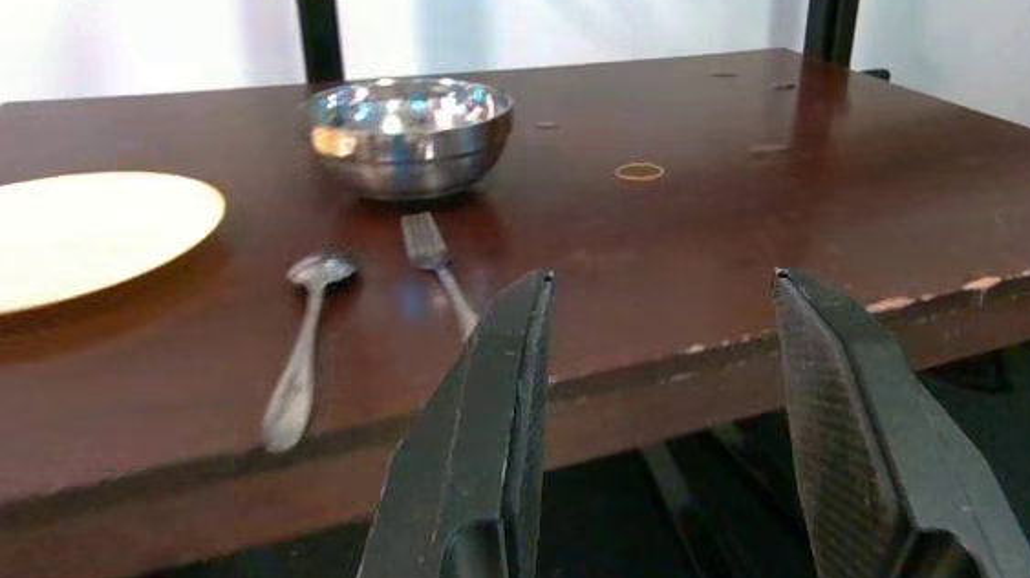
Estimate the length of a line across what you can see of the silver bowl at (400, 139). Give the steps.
Real span ≈ 13.6 cm
Opposite edges: (312, 145), (509, 132)
Span in pixels = √((509 - 312)² + (145 - 132)²) = 197 px
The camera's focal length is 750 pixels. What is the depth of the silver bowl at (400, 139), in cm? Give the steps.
Distance = focal length · real span / span in pixels = 750 · 13.6 / 197 = 51.8 cm
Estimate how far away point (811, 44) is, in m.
1.231
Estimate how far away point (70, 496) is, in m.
0.293
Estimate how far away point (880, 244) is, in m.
0.488
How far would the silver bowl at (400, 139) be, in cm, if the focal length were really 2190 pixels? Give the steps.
Distance = focal length · real span / span in pixels = 2190 · 13.6 / 197 = 151.2 cm
